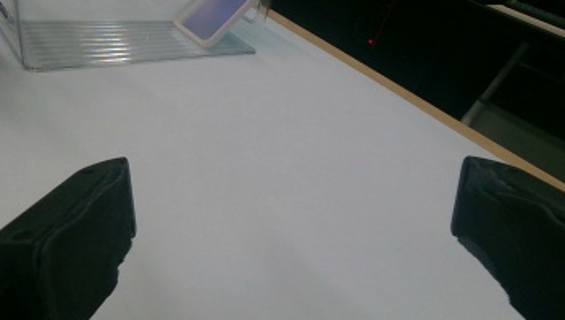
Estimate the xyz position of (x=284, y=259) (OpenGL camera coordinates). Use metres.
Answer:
(0.001, -0.057, -0.206)

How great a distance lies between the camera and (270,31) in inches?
20.22

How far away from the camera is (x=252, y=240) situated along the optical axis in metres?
0.209

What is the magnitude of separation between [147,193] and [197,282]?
65 mm

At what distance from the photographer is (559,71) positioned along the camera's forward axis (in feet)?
4.651

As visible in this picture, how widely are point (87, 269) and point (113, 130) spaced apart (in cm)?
19.9

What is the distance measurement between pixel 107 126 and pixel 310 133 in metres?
0.171

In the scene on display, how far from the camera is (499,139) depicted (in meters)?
1.552

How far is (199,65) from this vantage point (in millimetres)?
358

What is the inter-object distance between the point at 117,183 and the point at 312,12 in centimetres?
175.0

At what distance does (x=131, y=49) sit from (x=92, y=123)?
129mm

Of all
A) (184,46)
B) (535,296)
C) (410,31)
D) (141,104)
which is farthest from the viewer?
(410,31)

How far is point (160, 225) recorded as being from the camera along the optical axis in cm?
19.5

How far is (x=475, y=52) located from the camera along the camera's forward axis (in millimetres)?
1493

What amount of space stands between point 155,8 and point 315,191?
0.305 metres

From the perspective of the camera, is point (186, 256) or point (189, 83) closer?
point (186, 256)

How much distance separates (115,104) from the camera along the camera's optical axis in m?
0.264

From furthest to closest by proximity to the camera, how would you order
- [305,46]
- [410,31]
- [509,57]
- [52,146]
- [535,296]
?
[410,31]
[509,57]
[305,46]
[52,146]
[535,296]

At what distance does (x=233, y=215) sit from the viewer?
21.8 cm

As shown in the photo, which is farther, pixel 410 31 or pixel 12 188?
pixel 410 31

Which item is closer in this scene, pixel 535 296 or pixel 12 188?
pixel 535 296

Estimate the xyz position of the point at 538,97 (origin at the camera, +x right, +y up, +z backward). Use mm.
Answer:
(1034, 253, -1466)

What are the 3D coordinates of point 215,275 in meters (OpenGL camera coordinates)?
(-0.035, -0.060, -0.183)
